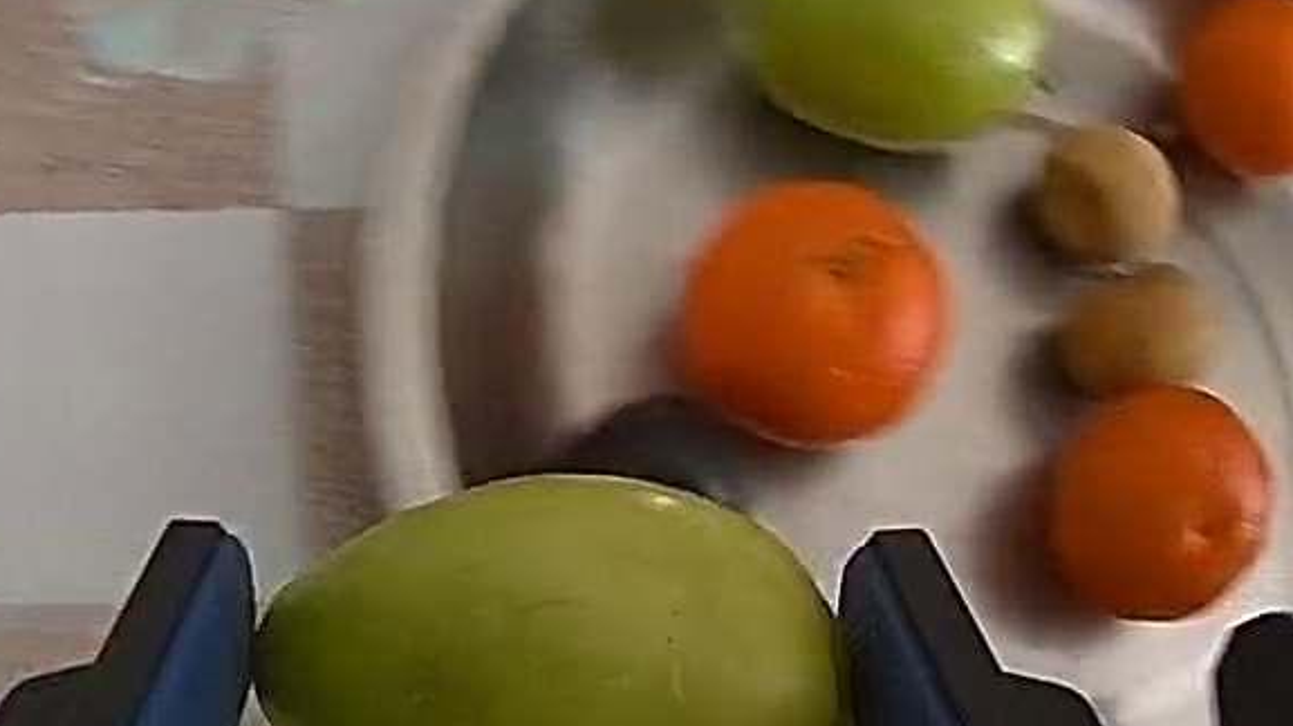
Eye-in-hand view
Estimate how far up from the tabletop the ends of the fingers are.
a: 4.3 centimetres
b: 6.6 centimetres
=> b
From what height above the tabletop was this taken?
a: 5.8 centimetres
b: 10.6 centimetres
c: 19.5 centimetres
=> c
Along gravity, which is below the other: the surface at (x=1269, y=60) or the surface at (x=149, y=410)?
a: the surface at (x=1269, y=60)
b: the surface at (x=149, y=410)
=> b
